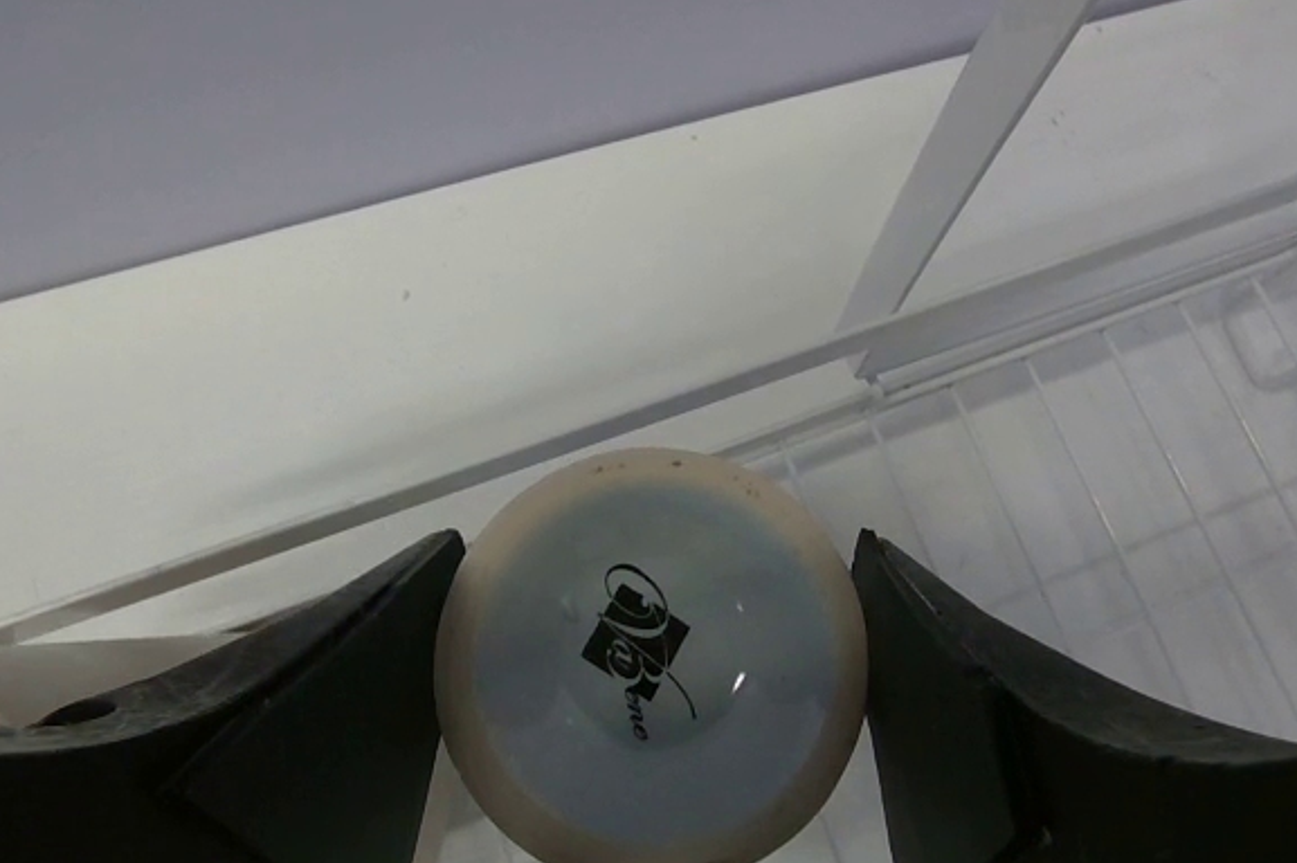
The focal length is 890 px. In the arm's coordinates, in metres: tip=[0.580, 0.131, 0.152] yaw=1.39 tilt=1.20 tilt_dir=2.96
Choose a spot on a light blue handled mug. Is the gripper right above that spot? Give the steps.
Light blue handled mug: at (652, 648)
Spot straight below the gripper: (656, 560)
Gap right in the picture ~ 0.000 m
Gap up in the picture ~ -0.015 m
Picture right, in the arm's axes = (cos(yaw), sin(yaw)) = (cos(1.39), sin(1.39)) = (0.180, 0.984)
Picture up, in the arm's axes = (-sin(yaw), cos(yaw)) = (-0.984, 0.180)
Move = gap right * picture right + gap up * picture up = 0.000 * (0.180, 0.984) + (-0.015) * (-0.984, 0.180) = (0.015, -0.003) m
Goal = tip + move = (0.580, 0.131) + (0.015, -0.003) = (0.595, 0.128) m
Distance to move = sqrt(0.015**2 + (-0.003)**2) = 0.015 m
Lined up (within 0.02 m)? 0.015 < 0.02, so yes
